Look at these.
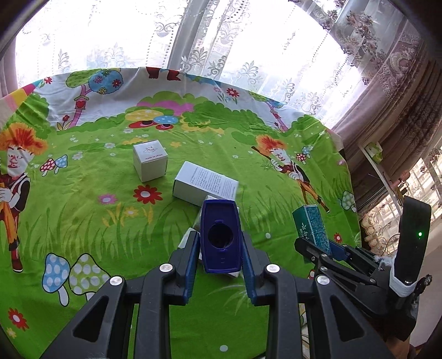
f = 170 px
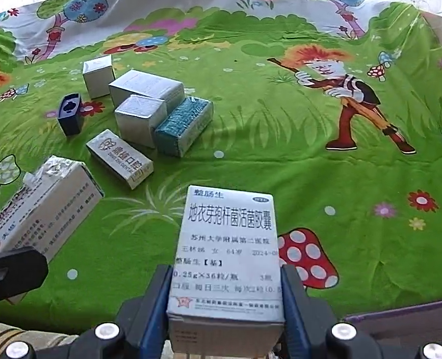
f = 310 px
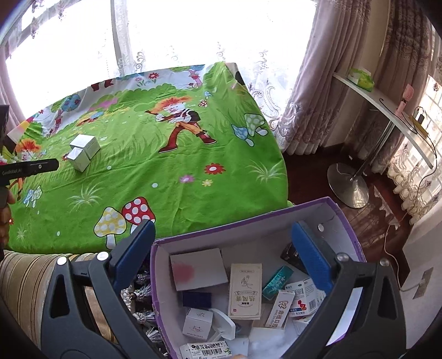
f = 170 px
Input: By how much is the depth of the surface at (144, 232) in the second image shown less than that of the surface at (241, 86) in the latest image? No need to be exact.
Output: 0.10 metres.
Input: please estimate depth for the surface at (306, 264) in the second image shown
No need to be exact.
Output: 0.23 metres.
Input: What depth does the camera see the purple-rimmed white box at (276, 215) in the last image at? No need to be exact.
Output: 0.25 metres.
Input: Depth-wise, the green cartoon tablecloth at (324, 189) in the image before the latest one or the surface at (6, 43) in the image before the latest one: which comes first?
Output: The green cartoon tablecloth at (324, 189) in the image before the latest one.
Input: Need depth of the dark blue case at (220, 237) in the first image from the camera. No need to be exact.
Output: 0.11 metres.
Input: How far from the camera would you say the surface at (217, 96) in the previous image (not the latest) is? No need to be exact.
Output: 0.38 metres.
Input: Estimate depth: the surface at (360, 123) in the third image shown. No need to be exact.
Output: 1.05 metres.
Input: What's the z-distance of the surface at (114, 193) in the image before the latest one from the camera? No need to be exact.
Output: 0.28 metres.
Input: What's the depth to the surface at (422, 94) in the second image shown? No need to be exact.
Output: 0.36 metres.
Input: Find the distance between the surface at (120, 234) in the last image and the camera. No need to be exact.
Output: 0.21 metres.
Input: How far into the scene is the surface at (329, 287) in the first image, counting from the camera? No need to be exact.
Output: 0.06 metres.
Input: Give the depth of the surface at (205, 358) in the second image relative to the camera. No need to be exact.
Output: 0.17 metres.
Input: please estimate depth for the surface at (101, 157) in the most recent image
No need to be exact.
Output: 0.31 metres.
